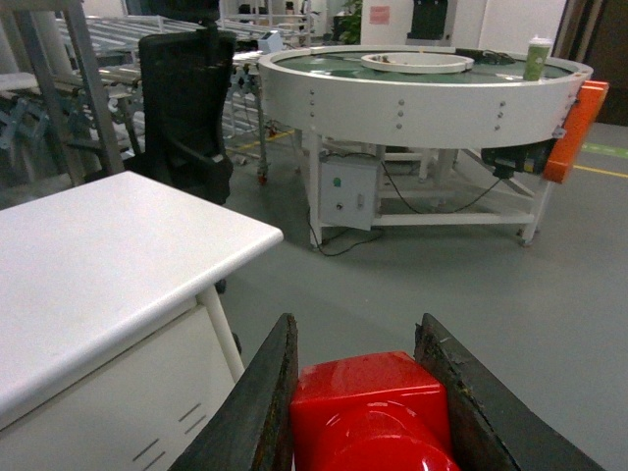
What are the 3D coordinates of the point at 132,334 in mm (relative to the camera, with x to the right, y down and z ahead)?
(-237, 114, 499)

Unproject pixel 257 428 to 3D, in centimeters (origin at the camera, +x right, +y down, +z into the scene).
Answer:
(-1.0, 3.0, 6.4)

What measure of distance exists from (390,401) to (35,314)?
22.46 inches

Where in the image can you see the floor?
(511, 294)

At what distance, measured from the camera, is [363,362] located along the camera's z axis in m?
0.09

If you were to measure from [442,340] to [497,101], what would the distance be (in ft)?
5.41

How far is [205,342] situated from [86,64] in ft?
2.95

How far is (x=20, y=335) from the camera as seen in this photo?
47.0 cm

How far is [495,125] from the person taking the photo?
5.046ft

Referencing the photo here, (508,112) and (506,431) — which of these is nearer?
(506,431)

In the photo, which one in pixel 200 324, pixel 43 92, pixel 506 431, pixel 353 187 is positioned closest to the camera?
pixel 506 431

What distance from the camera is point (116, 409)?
2.050 feet

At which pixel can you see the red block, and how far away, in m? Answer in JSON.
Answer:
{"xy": [371, 409], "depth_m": 0.073}

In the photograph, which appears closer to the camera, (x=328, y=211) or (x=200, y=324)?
(x=200, y=324)

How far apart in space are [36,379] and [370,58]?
7.464ft

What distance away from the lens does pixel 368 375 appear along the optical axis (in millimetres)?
82

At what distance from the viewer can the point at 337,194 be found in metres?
1.85

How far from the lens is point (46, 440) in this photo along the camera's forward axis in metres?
0.55

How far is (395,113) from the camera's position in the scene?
152.3 cm
